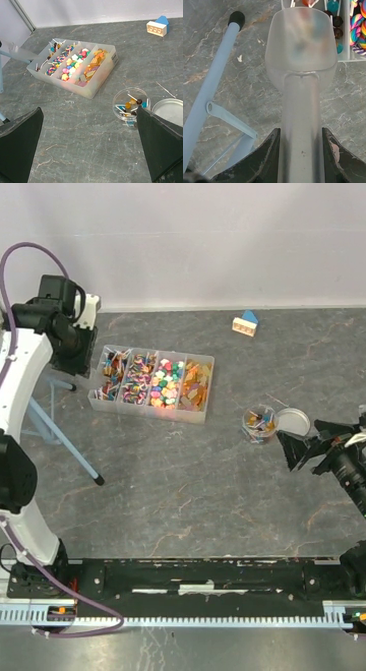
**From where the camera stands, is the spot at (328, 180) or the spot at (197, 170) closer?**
The spot at (328, 180)

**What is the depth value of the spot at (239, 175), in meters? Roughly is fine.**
Roughly 0.07 m

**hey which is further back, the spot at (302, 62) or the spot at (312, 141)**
The spot at (302, 62)

